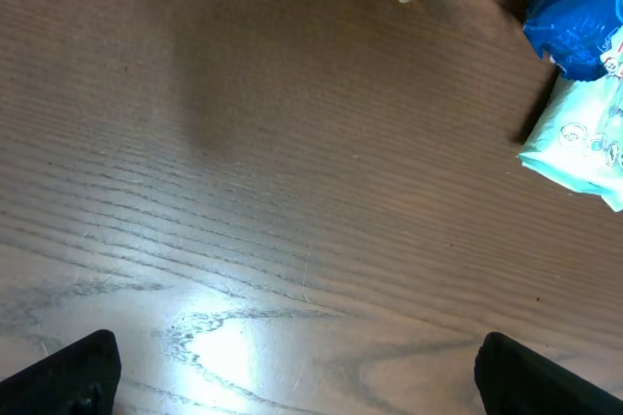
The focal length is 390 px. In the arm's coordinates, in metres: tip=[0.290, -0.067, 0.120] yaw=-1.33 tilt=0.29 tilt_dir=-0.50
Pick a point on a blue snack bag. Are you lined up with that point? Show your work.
Blue snack bag: at (598, 34)
Where the gripper would land: (248, 220)
Offset right in the picture: about 0.168 m
Offset up in the picture: about 0.098 m
Picture right, in the arm's axes = (cos(yaw), sin(yaw)) = (cos(-1.33), sin(-1.33)) = (0.238, -0.971)
Picture up, in the arm's axes = (-sin(yaw), cos(yaw)) = (0.971, 0.238)
Move = offset right * picture right + offset up * picture up = 0.168 * (0.238, -0.971) + 0.098 * (0.971, 0.238) = (0.135, -0.140) m
Goal = tip + move = (0.290, -0.067) + (0.135, -0.140) = (0.425, -0.207) m
Length of the move = sqrt(0.135^2 + (-0.140)^2) = 0.194 m
Lined up (within 0.02 m)? 0.194 >= 0.02, so no
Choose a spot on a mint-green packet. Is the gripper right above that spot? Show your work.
Mint-green packet: at (605, 132)
Where the gripper would land: (248, 220)
Offset right in the picture: about 0.194 m
Offset up in the picture: about 0.051 m
Picture right, in the arm's axes = (cos(yaw), sin(yaw)) = (cos(-1.33), sin(-1.33)) = (0.238, -0.971)
Picture up, in the arm's axes = (-sin(yaw), cos(yaw)) = (0.971, 0.238)
Move = offset right * picture right + offset up * picture up = 0.194 * (0.238, -0.971) + 0.051 * (0.971, 0.238) = (0.096, -0.176) m
Goal = tip + move = (0.290, -0.067) + (0.096, -0.176) = (0.386, -0.243) m
Length of the move = sqrt(0.096^2 + (-0.176)^2) = 0.200 m
Lined up (within 0.02 m)? 0.200 >= 0.02, so no
